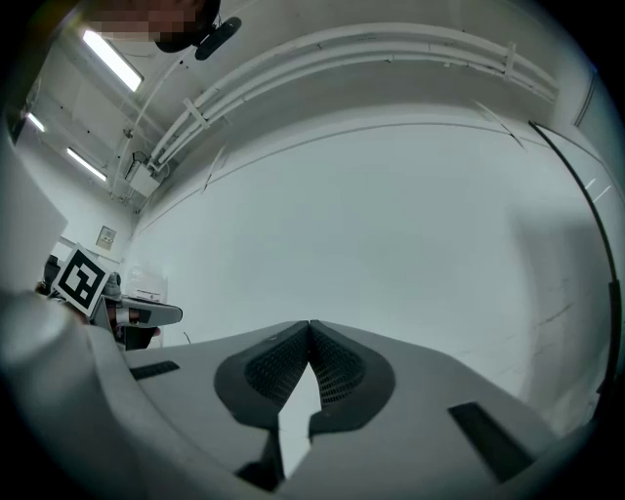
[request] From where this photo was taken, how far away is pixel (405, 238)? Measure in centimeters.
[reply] 43.5 cm.
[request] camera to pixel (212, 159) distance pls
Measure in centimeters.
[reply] 151.5 cm.
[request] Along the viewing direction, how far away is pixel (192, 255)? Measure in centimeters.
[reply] 81.0 cm.
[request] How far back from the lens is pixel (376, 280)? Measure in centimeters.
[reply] 42.0 cm.
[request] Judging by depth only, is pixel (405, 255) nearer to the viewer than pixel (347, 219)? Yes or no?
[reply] Yes.
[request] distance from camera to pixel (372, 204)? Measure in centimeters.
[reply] 52.3 cm.
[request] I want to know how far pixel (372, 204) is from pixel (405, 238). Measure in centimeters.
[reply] 17.8 cm.
